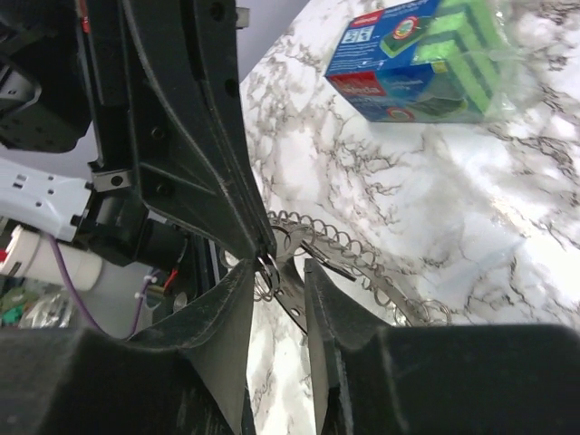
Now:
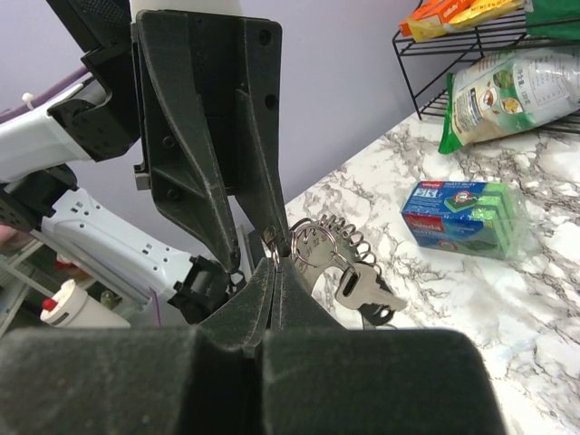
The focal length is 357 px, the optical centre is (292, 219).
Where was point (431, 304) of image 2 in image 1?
[377, 206]
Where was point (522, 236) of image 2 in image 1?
[515, 76]
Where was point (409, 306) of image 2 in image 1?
[350, 212]
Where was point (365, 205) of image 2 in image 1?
[311, 75]
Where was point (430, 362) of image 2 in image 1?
on the gripper
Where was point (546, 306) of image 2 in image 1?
[538, 192]
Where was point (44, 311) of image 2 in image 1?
[0, 262]
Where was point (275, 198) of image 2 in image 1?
moved
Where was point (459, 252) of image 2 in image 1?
[418, 121]
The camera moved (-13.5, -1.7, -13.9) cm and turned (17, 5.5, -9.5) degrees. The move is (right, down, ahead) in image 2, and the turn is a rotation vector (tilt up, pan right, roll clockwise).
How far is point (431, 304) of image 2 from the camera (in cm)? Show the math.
In image 1: (377, 206)
Lens distortion: small
Without the rotation = (377, 206) rotated by (-17, -5.5, 9.5) degrees = (336, 325)
Disparity in x = 336 - 431 = -95 px
Pixels from centre = 336 - 292 = 44 px
Depth = (focal length * move right - pixels from centre * move ahead) / disparity = (357 * (-13.5) - 44 * (-13.9)) / (-95) = (-4819.5 - (-611.6)) / (-95) = -4207.9 / (-95) = 44.3 cm
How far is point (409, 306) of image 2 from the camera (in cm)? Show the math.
In image 1: (350, 212)
Lens distortion: small
Without the rotation = (350, 212) rotated by (-17, -5.5, 9.5) degrees = (308, 327)
Disparity in x = 308 - 409 = -101 px
Pixels from centre = 308 - 292 = 16 px
Depth = (focal length * move right - pixels from centre * move ahead) / disparity = (357 * (-13.5) - 16 * (-13.9)) / (-101) = (-4819.5 - (-222.4)) / (-101) = -4597.1 / (-101) = 45.5 cm
